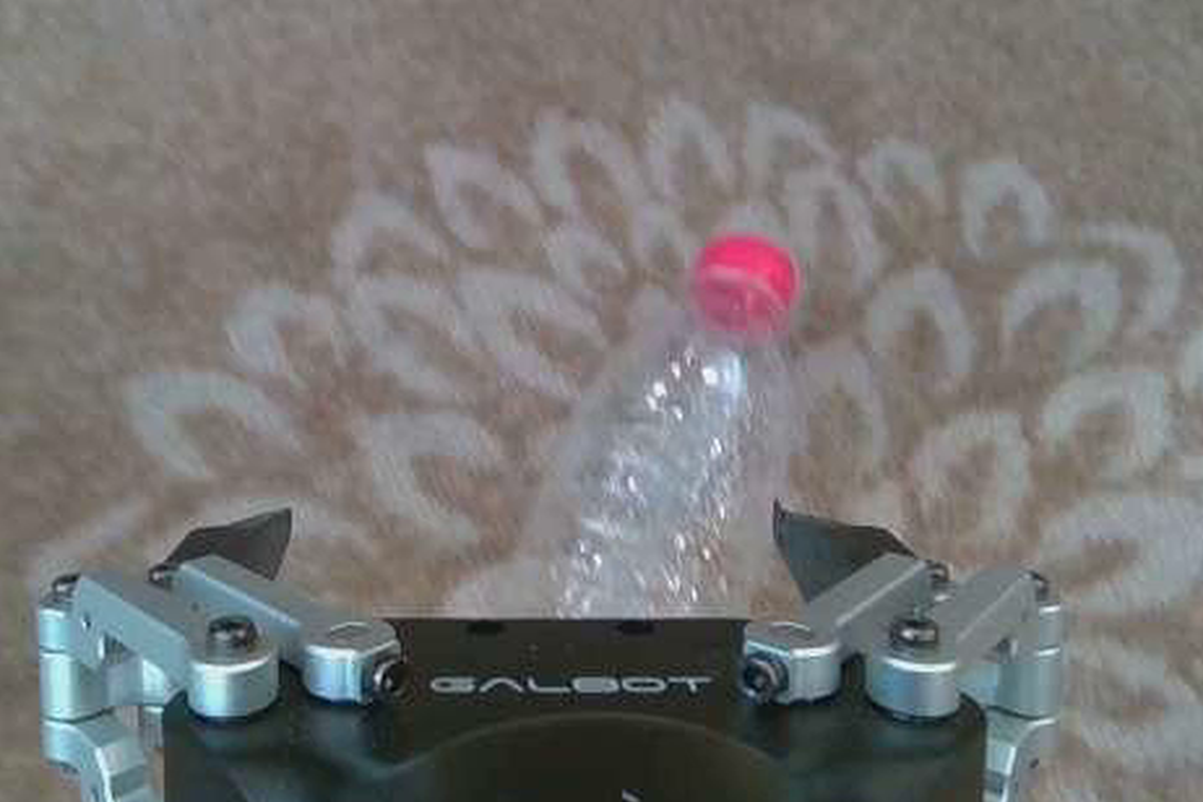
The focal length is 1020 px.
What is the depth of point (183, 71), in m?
0.395
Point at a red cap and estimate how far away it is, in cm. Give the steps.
Location: (743, 274)
Endpoints: (693, 285), (798, 285)
Size in pixels = 798 - 693 = 105 px
Physical size ~ 3.5 cm
Depth = focal length * physical size / size in pixels = 1020 * 3.5 / 105 = 34.0 cm
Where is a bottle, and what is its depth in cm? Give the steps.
Location: (667, 464)
Endpoints: (576, 411), (791, 450)
Size in pixels = sqrt((791 - 576)**2 + (450 - 411)**2) = 219 px
Physical size ~ 7.0 cm
Depth = focal length * physical size / size in pixels = 1020 * 7.0 / 219 = 32.6 cm
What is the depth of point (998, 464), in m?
0.330
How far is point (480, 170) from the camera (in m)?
0.380
